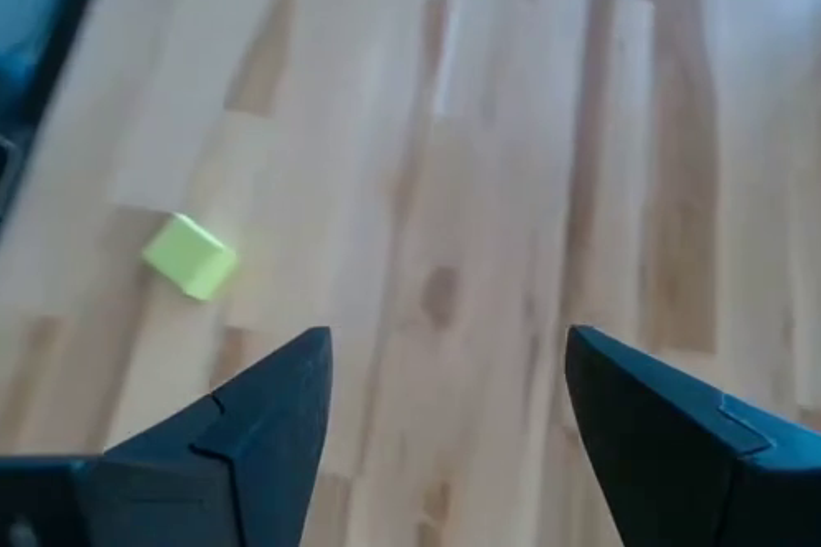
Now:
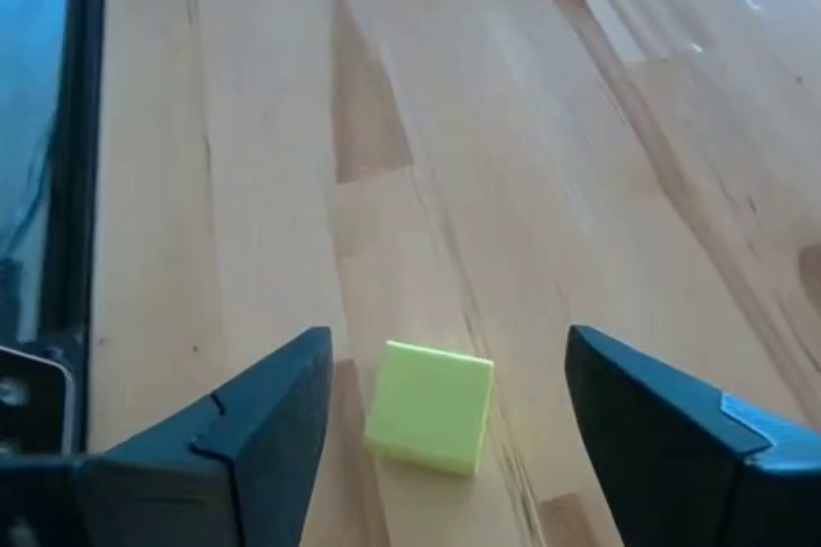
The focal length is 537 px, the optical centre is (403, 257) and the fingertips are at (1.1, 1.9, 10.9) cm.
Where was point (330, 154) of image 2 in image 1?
[227, 88]
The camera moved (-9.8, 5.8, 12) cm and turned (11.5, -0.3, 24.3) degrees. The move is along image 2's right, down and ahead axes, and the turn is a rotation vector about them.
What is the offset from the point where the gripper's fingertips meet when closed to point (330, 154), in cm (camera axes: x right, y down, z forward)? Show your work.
Match in image 1: (227, 88)
Lens distortion: small
Corrected for the turn = (227, 88) rotated by (-11.5, 0.3, -24.3) degrees = (205, 281)
Disparity in y = 281 − 154 = 127 px
Pixels from centre = 281 − 257 = 24 px
Depth = (focal length × move down − pixels from centre × move ahead) ÷ disparity = (537 × 5.8 − 24 × 12) ÷ 127 = (3114.6 − 288) ÷ 127 = 2826.6 ÷ 127 = 22.3 cm
Right of the camera = (x − centre x) × depth ÷ focal length = (330 − 403) × 22.3 ÷ 537 = -3.0 cm
Down from the camera = (y − centre y) × depth ÷ focal length = (154 − 257) × 22.3 ÷ 537 = -4.3 cm
From the fingertips = (right, down, depth) − fingertips = (-3.0, -4.3, 22.3) − (1.1, 1.9, 10.9) = (-4.1, -6.2, 11.4) cm
Between the fingers? no
